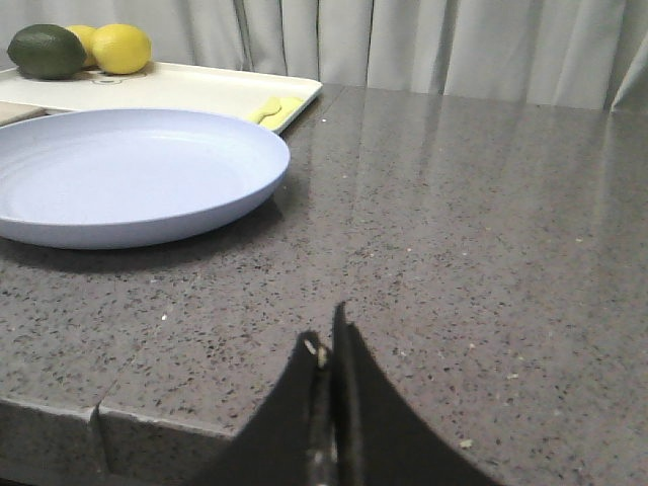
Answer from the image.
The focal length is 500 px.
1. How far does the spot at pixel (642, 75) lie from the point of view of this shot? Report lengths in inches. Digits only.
26.3
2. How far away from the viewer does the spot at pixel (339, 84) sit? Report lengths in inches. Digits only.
29.3
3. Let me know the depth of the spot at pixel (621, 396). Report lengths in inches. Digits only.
8.4
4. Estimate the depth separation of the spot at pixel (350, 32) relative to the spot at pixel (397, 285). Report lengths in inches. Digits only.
16.9
